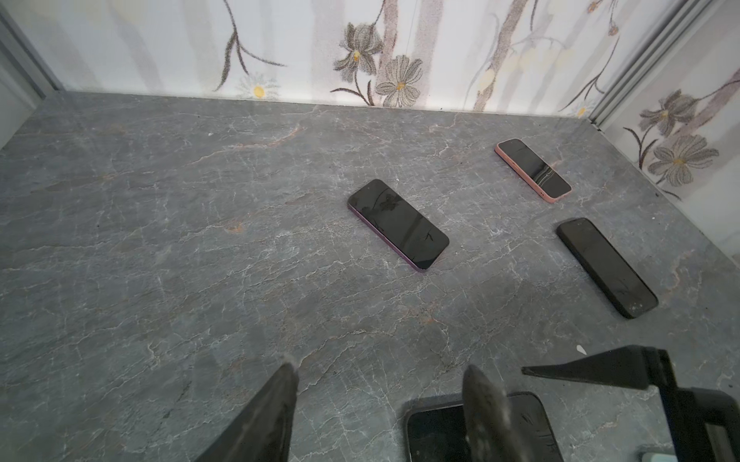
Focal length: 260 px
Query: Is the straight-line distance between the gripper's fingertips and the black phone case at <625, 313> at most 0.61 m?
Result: yes
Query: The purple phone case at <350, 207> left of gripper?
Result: yes
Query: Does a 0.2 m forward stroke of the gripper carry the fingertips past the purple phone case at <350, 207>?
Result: no
